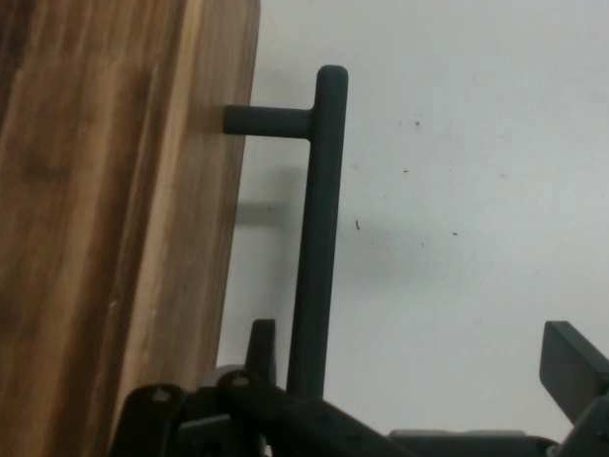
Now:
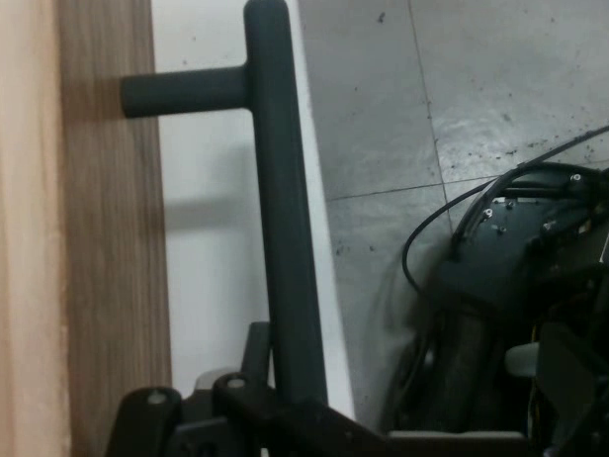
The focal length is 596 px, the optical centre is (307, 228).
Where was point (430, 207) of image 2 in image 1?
out of view
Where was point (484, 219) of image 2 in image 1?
out of view
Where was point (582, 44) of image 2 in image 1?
out of view
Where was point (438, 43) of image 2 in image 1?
out of view
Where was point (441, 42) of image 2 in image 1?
out of view
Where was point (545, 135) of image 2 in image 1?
out of view
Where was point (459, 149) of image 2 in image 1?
out of view
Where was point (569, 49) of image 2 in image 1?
out of view
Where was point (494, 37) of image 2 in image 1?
out of view
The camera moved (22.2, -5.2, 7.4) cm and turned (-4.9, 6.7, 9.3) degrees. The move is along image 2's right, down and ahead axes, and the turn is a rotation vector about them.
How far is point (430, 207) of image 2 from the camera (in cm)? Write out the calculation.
Same point in image 1: out of view, so can't triangulate
Depth ≈ 81.6 cm
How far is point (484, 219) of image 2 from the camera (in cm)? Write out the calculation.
Same point in image 1: out of view, so can't triangulate
Depth ≈ 68.3 cm
